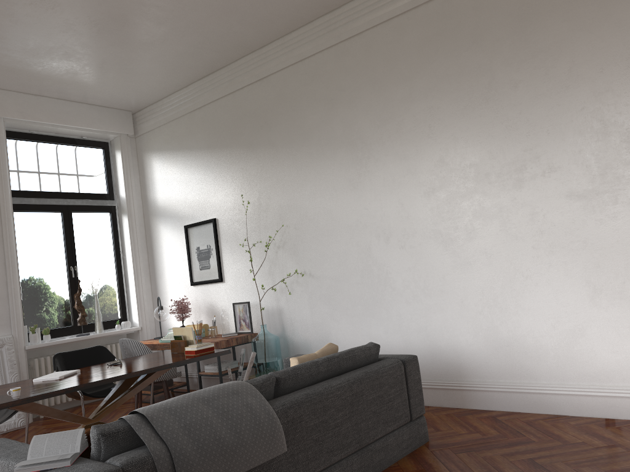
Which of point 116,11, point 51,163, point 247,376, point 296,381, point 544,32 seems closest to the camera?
point 296,381

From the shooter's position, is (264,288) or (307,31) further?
(264,288)

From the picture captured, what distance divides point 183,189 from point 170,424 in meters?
5.18

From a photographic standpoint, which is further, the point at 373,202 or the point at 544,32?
the point at 373,202

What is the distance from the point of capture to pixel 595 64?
4070 mm

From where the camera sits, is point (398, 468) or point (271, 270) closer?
point (398, 468)

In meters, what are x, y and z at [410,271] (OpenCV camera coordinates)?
(0.90, 0.23, 5.15)

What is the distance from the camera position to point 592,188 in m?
4.11

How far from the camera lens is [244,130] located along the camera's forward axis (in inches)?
257

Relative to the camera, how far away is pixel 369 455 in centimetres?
349

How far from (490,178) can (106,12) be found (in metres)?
3.82

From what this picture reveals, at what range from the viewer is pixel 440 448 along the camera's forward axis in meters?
3.85

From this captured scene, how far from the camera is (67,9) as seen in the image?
4.96 metres

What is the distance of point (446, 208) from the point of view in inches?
192

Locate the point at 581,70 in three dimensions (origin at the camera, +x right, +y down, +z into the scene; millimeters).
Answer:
(2019, -1341, 4130)

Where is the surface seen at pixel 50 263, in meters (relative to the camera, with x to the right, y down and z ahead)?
(-3.46, 0.20, 7.14)

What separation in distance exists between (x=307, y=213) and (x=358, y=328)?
1.36 m

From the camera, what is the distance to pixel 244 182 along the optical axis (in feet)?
21.5

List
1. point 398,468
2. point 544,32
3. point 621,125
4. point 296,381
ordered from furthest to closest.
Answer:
point 544,32
point 621,125
point 398,468
point 296,381

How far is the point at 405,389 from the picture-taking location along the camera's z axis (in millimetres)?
3920

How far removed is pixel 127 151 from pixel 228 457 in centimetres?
623

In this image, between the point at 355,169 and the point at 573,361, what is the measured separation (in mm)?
2631

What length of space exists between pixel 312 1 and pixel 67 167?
4.19 metres
